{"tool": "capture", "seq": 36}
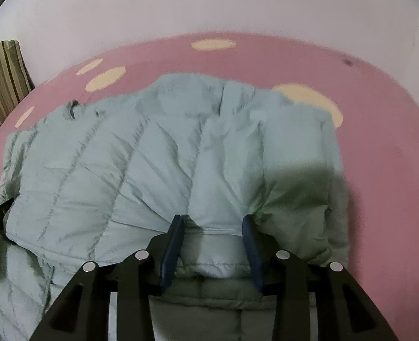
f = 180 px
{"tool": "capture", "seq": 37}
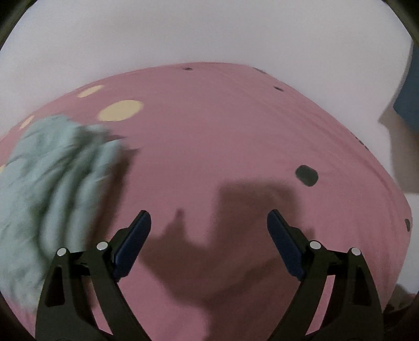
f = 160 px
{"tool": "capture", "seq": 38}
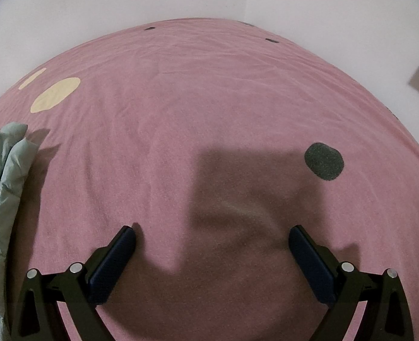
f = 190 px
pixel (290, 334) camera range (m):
0.069
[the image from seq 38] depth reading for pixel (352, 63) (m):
0.356
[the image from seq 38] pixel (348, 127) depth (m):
0.186
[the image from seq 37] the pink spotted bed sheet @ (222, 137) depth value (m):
0.268
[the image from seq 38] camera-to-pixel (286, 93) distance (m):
0.214
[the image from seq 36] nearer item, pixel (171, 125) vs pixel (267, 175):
pixel (267, 175)
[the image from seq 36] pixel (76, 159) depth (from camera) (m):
0.157
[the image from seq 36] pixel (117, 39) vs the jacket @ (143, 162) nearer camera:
jacket @ (143, 162)
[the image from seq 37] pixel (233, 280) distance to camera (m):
0.127
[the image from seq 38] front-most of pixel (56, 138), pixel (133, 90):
pixel (56, 138)
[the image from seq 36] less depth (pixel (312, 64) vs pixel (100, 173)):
pixel (100, 173)
